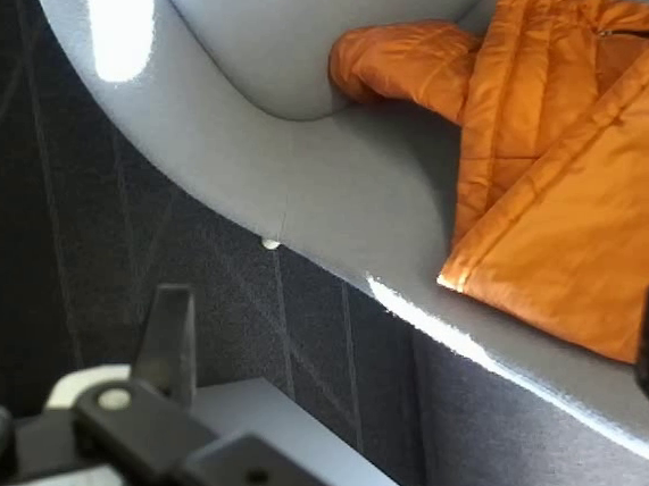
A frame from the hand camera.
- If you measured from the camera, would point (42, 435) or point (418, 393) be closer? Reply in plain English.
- Point (42, 435) is closer.
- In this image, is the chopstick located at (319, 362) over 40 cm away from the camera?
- I can't see the chopstick here.
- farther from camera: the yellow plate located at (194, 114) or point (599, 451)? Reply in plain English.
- I can't find the yellow plate in this picture.
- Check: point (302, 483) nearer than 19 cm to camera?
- Yes
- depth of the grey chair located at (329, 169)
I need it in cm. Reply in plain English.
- Its depth is about 85.4 cm.
